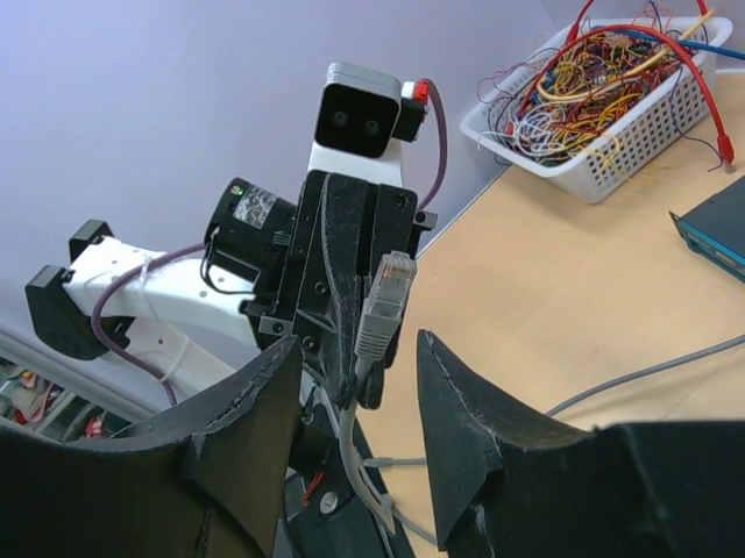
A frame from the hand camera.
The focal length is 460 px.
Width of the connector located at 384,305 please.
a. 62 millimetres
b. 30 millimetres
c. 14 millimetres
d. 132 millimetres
c.
